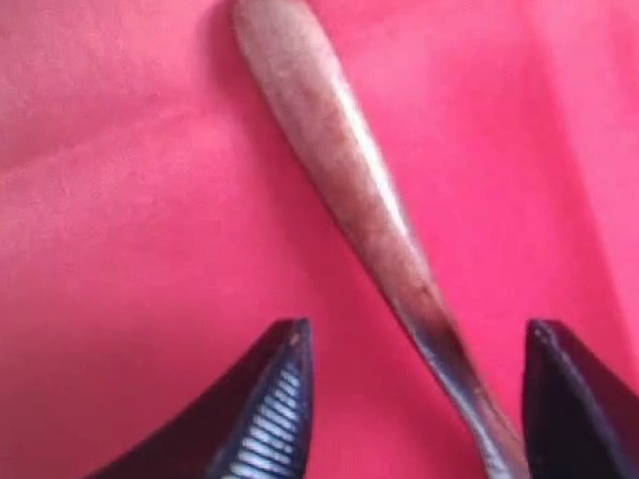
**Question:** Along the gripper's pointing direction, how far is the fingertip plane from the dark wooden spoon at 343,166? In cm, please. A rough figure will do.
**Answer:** 2 centimeters.

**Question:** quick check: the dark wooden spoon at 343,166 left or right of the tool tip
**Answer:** Left.

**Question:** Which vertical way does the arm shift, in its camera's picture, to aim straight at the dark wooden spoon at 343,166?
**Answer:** Up.

